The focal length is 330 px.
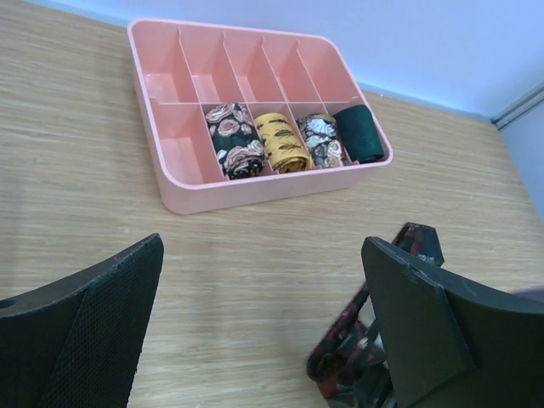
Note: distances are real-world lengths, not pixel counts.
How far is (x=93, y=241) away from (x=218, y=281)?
13.6cm

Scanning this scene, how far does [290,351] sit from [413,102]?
0.567 m

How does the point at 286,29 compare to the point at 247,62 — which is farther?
the point at 286,29

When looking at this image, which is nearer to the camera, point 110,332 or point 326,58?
point 110,332

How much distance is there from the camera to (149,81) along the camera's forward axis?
448 millimetres

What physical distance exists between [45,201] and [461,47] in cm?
70.1

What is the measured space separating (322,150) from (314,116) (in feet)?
0.153

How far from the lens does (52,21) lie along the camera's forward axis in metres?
0.446

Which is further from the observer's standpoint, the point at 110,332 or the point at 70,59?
the point at 70,59

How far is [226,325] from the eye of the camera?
35.1 cm

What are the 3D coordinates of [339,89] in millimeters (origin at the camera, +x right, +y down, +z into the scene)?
(102, -178, 510)

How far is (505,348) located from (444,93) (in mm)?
774

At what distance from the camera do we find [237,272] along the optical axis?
1.255ft

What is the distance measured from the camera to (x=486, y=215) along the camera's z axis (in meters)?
0.608

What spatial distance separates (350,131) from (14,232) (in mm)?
394

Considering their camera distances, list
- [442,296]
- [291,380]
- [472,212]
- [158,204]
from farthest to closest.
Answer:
[472,212]
[158,204]
[291,380]
[442,296]

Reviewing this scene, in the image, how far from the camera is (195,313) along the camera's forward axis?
34.5cm

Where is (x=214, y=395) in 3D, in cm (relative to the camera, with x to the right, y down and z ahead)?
(-5.6, 18.2, 31.7)

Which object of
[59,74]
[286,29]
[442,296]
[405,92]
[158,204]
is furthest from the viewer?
[405,92]

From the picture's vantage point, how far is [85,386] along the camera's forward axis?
0.304 ft

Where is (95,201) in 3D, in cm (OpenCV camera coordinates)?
(-19.2, -0.5, 35.9)

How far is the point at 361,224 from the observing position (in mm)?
485

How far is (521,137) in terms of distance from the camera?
765 millimetres
